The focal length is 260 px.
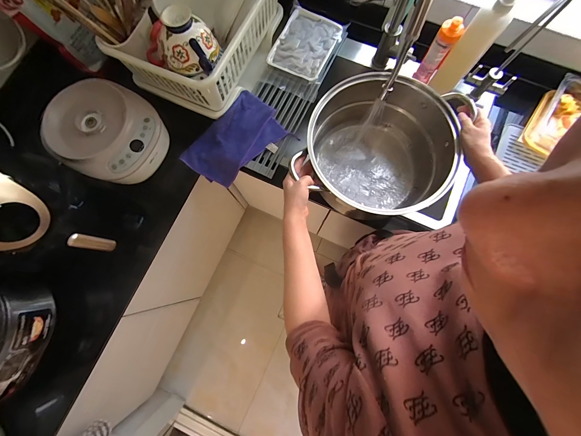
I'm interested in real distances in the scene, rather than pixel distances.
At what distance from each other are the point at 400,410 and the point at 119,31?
0.865 metres

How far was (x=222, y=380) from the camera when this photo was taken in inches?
50.09

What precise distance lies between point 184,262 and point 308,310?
1012 mm

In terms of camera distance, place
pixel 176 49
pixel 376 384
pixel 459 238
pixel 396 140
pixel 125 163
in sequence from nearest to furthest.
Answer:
pixel 376 384
pixel 459 238
pixel 176 49
pixel 125 163
pixel 396 140

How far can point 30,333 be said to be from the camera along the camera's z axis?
550 millimetres

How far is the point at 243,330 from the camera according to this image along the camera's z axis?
130.5 cm

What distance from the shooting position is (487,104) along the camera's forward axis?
75.6 cm

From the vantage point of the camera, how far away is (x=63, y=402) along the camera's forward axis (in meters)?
0.719

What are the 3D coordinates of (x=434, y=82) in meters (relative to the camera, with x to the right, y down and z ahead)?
(0.408, -0.386, 0.741)

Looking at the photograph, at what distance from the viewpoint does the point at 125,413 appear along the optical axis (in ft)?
3.686

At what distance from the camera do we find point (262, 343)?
1.310m

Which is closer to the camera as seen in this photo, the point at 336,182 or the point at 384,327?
the point at 384,327

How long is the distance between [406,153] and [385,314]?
579mm

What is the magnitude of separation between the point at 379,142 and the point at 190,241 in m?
0.983

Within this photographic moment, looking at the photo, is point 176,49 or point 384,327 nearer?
point 384,327

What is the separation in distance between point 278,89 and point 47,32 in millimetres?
585

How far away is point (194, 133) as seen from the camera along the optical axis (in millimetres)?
735

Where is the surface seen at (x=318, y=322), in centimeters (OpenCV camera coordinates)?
(4.2, 15.8, 39.4)

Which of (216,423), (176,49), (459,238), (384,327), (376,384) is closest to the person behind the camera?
(376,384)

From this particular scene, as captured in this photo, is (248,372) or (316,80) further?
(248,372)

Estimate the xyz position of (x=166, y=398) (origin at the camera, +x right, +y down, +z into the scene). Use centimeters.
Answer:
(-58.7, 85.7, 123.7)

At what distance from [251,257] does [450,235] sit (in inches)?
45.79

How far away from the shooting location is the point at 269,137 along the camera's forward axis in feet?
2.297
